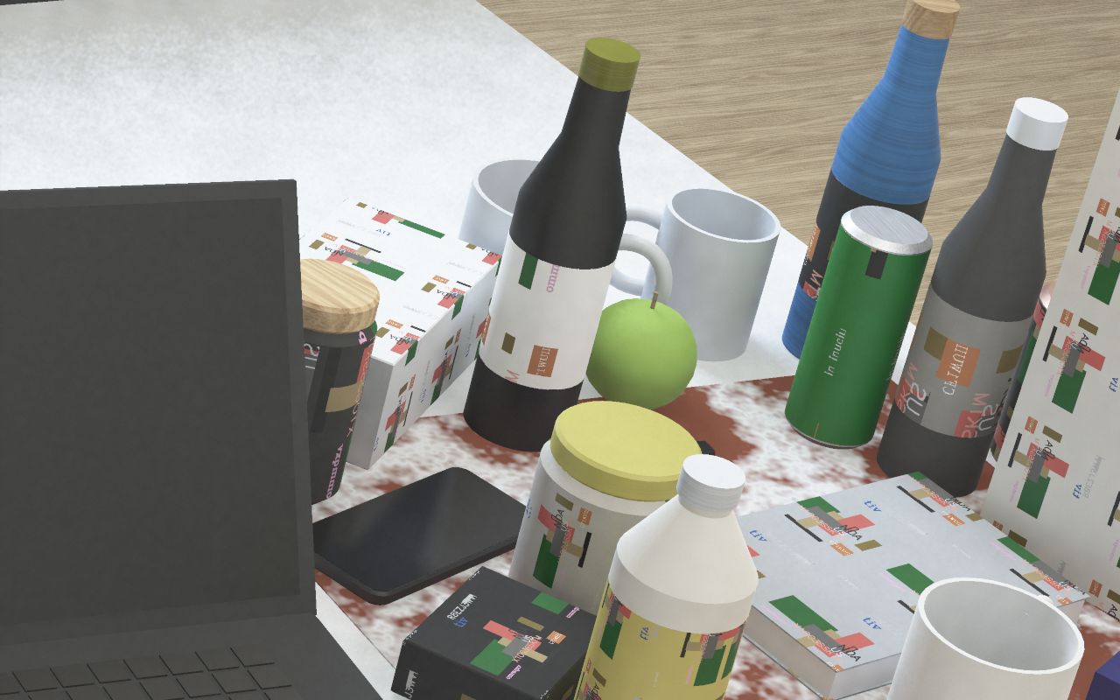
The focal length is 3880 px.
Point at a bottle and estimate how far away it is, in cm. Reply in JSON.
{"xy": [556, 263], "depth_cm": 207.1}
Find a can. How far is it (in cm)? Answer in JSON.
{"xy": [857, 326], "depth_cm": 217.1}
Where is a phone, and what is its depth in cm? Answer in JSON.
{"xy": [416, 535], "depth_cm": 200.2}
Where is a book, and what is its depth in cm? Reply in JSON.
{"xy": [871, 577], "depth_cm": 205.1}
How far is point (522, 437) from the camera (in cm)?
212.0
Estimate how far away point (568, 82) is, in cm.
258.6
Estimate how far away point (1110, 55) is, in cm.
455.7
